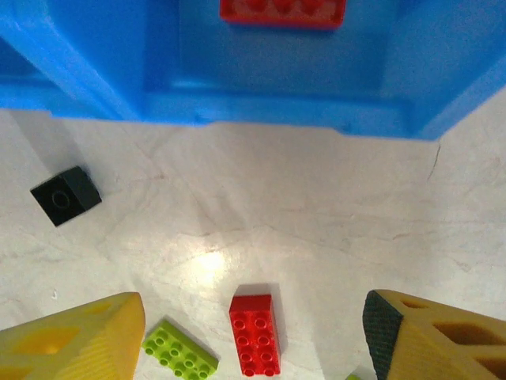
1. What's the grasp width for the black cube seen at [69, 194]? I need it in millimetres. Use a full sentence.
The estimated width of the black cube seen at [69, 194] is 37 millimetres.
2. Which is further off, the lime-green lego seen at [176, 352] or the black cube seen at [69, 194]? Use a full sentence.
In this photo, of the lime-green lego seen at [176, 352] and the black cube seen at [69, 194], the more distant one is the lime-green lego.
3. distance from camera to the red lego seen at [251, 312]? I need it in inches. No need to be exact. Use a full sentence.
From where the picture was taken, the red lego seen at [251, 312] is about 9 inches away.
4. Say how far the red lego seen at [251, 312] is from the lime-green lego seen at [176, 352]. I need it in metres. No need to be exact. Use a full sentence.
The lime-green lego seen at [176, 352] lies at a distance from the red lego seen at [251, 312] of about 0.09 metres.
